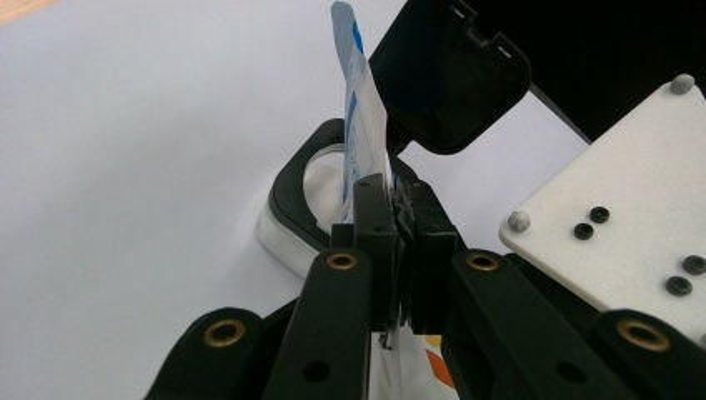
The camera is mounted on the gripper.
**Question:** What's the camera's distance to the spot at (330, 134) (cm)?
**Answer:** Its depth is about 20.8 cm.

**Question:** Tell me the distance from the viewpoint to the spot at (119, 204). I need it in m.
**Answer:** About 0.230 m.

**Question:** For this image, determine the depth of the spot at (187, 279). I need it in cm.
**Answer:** I'd say 23.0 cm.

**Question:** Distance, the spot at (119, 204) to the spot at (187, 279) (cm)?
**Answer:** About 6.5 cm.

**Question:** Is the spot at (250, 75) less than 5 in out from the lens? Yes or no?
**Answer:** No.

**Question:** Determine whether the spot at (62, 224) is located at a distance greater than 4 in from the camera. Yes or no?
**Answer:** Yes.

